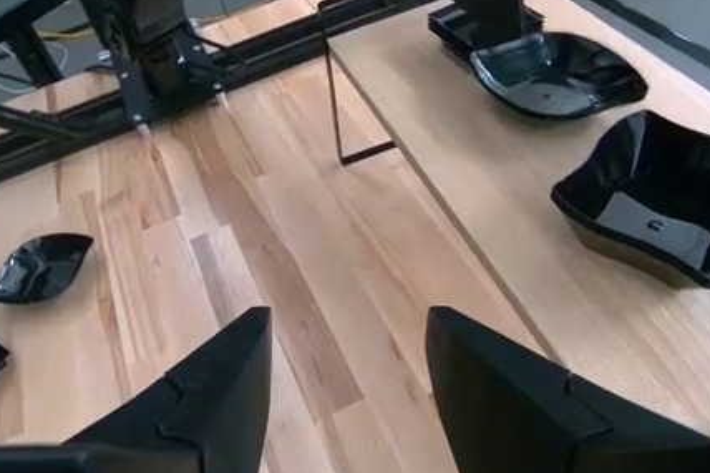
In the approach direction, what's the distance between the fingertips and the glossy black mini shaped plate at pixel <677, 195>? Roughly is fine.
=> The forward distance from the fingertips along the gripper's axis to the glossy black mini shaped plate at pixel <677, 195> is 19cm.
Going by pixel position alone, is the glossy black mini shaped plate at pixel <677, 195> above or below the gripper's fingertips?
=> The glossy black mini shaped plate at pixel <677, 195> appears above the gripper's fingertips in the image.
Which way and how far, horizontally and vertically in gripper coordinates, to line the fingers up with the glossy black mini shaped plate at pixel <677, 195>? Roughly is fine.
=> The sideways and vertical offset from the gripper's axis to the glossy black mini shaped plate at pixel <677, 195> is 19cm to the right and 3cm down.
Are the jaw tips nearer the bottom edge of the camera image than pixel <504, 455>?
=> No.
